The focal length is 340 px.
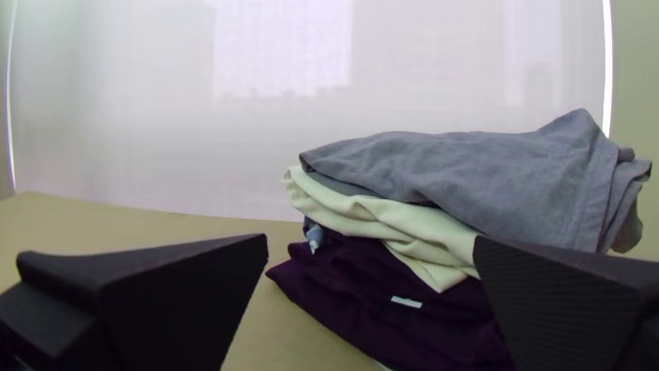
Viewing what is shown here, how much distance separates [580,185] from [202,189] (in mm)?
719

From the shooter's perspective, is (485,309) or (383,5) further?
(383,5)

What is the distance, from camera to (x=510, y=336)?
0.08m

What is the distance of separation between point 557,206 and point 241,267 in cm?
16.6

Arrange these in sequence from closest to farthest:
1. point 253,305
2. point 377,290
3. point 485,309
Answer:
1. point 485,309
2. point 377,290
3. point 253,305

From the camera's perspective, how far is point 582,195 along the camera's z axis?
0.15 m

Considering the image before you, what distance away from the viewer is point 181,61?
2.171 ft

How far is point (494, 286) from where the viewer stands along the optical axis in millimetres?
87

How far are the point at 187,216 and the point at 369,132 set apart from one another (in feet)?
1.27

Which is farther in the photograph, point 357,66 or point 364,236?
point 357,66

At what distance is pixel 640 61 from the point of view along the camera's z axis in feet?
1.69

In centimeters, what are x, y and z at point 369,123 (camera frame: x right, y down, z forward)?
(7.9, -12.2, 64.8)

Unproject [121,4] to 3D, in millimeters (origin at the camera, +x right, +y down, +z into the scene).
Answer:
(-555, -439, 644)

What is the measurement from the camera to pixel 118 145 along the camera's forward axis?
2.407ft

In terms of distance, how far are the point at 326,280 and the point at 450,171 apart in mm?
157

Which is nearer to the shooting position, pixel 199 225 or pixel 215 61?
pixel 199 225

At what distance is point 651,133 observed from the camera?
508 mm

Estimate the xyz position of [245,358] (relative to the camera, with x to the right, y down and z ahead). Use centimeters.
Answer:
(-7.7, 15.0, 25.8)

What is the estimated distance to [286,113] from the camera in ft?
2.18

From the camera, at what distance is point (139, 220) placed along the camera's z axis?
0.55m

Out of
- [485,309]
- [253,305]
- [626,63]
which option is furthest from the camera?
[626,63]

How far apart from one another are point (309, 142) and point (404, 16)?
317mm

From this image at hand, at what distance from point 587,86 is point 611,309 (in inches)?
30.82
